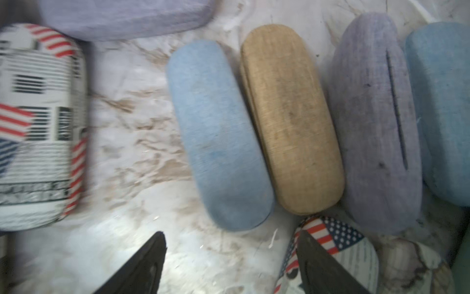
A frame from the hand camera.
If the image centre were the origin and the x-axis pointed right, would the newspaper-print case near 43,79's x value be positive or negative?
negative
After spinning the image half a turn, is the newspaper-print case near 43,79 on the right-hand side?
yes
